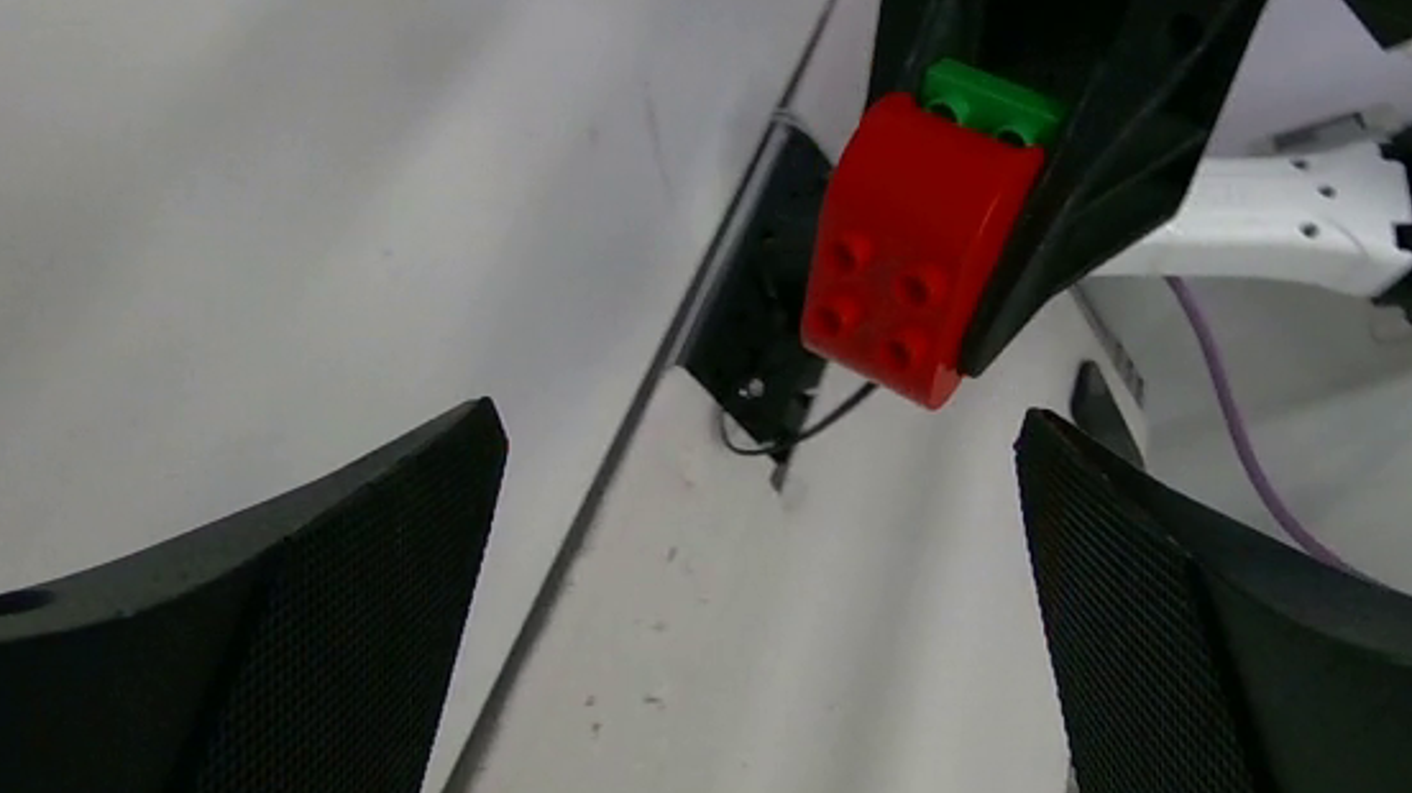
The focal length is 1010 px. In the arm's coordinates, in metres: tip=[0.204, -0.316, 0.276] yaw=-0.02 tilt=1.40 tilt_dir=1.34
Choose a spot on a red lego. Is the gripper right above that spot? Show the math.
Red lego: at (927, 195)
Going straight down, the gripper lands at: (106, 575)
Offset right in the image ≈ 0.035 m
Offset up in the image ≈ 0.052 m
Image right, in the arm's axes = (cos(yaw), sin(yaw)) = (cos(-0.02), sin(-0.02)) = (1.000, -0.020)
Image up, in the arm's axes = (-sin(yaw), cos(yaw)) = (0.020, 1.000)
Move = offset right · image right + offset up · image up = 0.035 · (1.000, -0.020) + 0.052 · (0.020, 1.000) = (0.036, 0.051) m
Target = tip + move = (0.204, -0.316) + (0.036, 0.051) = (0.240, -0.265) m
Length of the move = √(0.036² + 0.051²) = 0.062 m
Lined up (within 0.02 m)? 0.062 ≥ 0.02, so no
